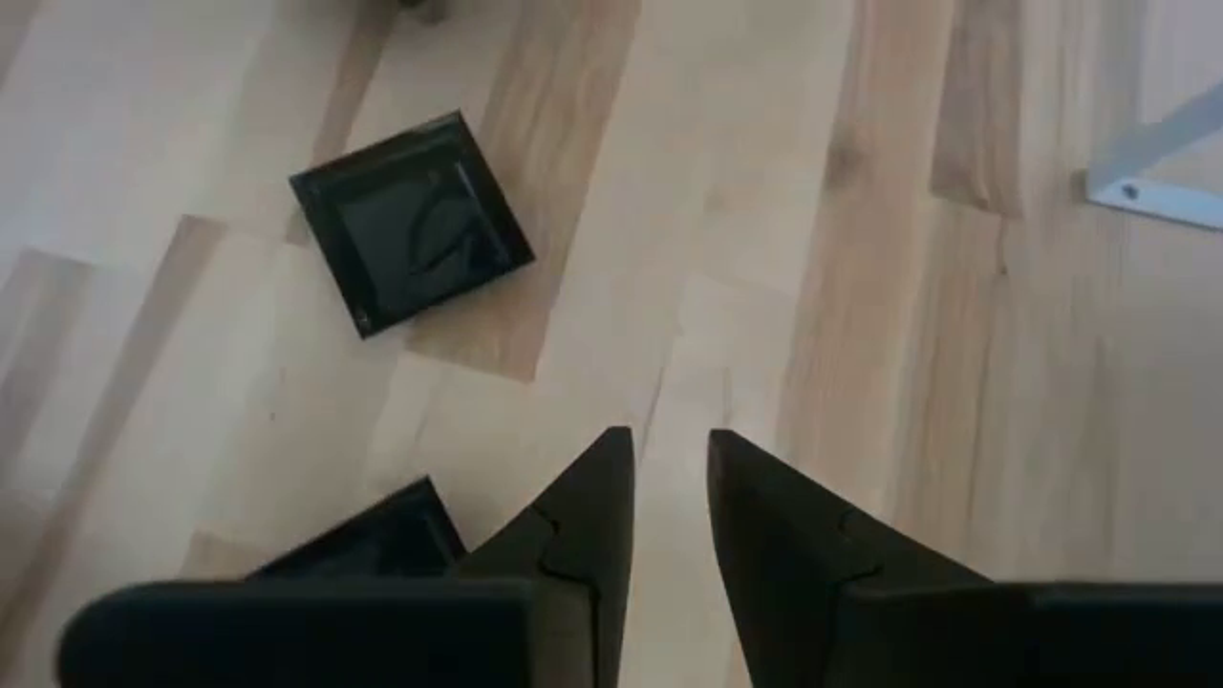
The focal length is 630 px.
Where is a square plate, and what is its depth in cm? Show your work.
Location: (413, 222)
Edge pixels: (326, 259), (495, 182)
Span in the image = sqrt((495 - 326)^2 + (259 - 182)^2) = 186 px
Actual span: about 6.2 cm
Depth = focal length * actual span / span in the image = 630 * 6.2 / 186 = 21.0 cm
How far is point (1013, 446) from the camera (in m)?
0.23
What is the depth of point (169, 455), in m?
0.20
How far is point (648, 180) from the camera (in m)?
0.24
